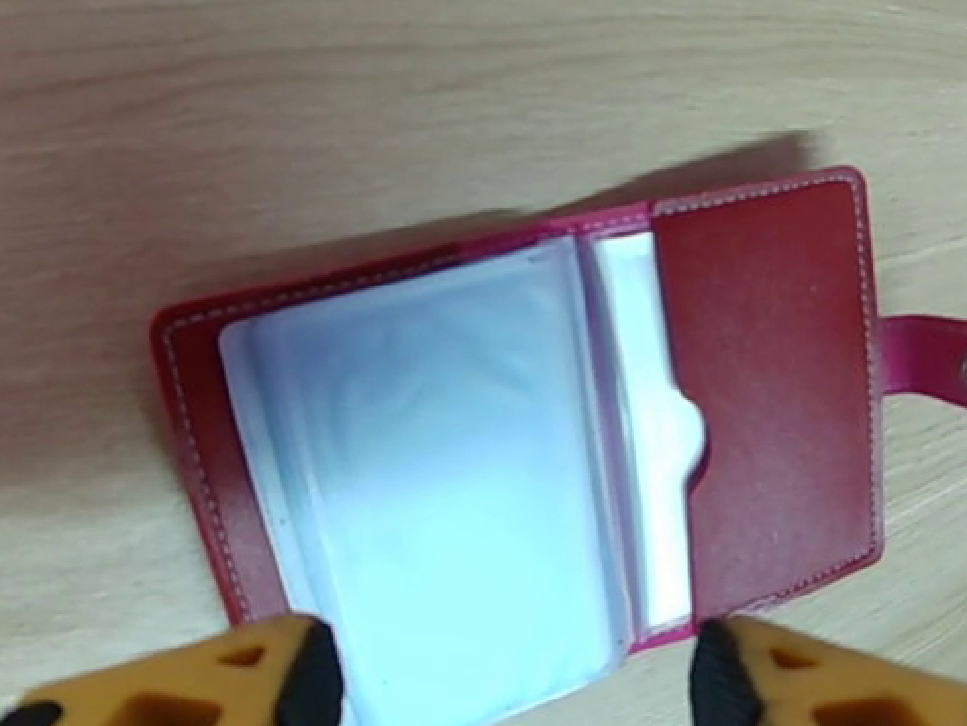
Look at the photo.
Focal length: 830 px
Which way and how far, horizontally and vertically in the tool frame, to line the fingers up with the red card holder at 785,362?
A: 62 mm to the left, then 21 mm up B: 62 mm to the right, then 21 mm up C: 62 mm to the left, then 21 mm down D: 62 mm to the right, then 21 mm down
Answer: D
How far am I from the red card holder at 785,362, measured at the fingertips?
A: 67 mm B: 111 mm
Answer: B
